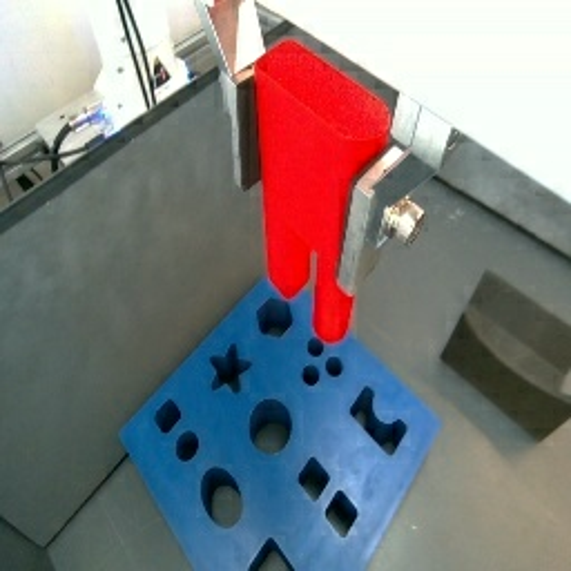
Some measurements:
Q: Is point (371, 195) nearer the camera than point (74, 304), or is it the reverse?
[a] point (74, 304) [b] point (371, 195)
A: [b] point (371, 195)
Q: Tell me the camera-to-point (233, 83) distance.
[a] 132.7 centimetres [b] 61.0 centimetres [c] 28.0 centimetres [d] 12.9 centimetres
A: [d] 12.9 centimetres
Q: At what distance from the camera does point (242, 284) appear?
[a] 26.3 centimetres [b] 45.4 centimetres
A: [b] 45.4 centimetres
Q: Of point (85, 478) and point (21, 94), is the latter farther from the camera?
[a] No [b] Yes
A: [b] Yes
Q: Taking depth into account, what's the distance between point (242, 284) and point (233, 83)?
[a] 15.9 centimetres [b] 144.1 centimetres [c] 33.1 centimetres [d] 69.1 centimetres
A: [c] 33.1 centimetres
